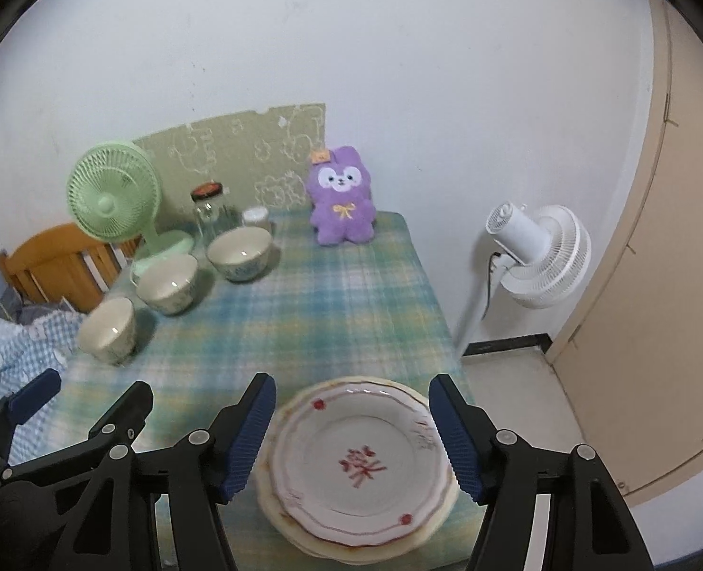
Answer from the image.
- Can you tell me which is farther away, pixel (360, 458) or pixel (504, 215)? Answer in a sentence.
- Comparing pixel (504, 215) and pixel (360, 458), the more distant object is pixel (504, 215).
- In this photo, does pixel (408, 262) lie less than 100 cm from the point the shot was taken from?
- Yes
- Give the depth of pixel (275, 324) relative to the camera. Tell me briefly.
- Measured from the camera, pixel (275, 324) is 44 cm away.
- How far does pixel (133, 175) lie from the point of view of this shot? Tell me briefly.
- The camera depth at pixel (133, 175) is 39 cm.
- Any idea how far pixel (533, 424) is from pixel (360, 458)? Answer in a sentence.
- The actual distance between pixel (533, 424) and pixel (360, 458) is close to 111 cm.
- i need the depth for pixel (533, 424)
Tell me briefly.
- Pixel (533, 424) is at a depth of 96 cm.
